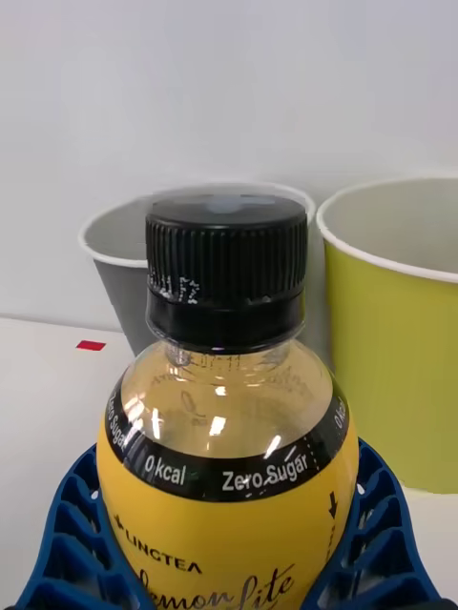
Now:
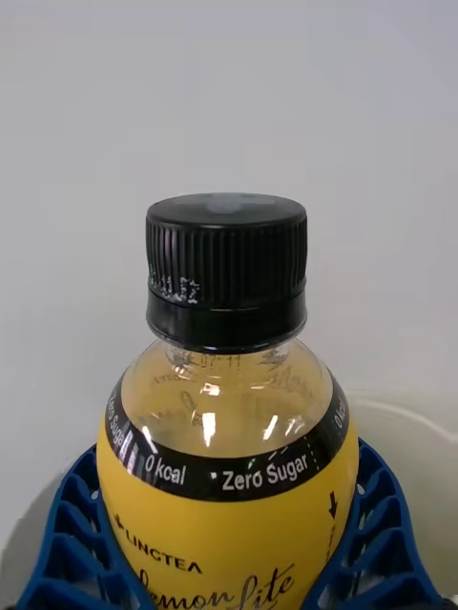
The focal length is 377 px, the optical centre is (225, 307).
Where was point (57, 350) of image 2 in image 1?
[176, 49]
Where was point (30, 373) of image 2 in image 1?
[140, 76]
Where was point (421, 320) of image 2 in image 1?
out of view
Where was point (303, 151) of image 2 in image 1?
out of view
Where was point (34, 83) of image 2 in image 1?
out of view
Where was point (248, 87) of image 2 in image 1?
out of view
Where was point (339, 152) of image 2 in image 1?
out of view
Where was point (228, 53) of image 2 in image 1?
out of view
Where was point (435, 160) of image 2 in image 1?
out of view
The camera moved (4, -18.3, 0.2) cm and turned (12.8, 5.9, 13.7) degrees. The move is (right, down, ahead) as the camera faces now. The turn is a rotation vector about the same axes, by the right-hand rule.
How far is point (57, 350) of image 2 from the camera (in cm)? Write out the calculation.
Match in image 1: (176, 49)
Lens distortion: too large to triangulate
Depth by eye ≈ 38.1 cm
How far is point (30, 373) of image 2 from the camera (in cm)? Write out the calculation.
Match in image 1: (140, 76)
Lens distortion: small
With the camera's turn undone = (140, 76) rotated by (-12.8, -5.9, -13.7) degrees = (69, 202)
Parallax in y = 202 - 373 = -171 px
Pixels from centre = 202 - 307 = -105 px
Depth = (focal length × move down - pixels from centre × move ahead) / parallax = (377 × (-18.3) - (-105) × 0.2) / (-171) = (-6899.1 - (-21)) / (-171) = -6878.1 / (-171) = 40.2 cm
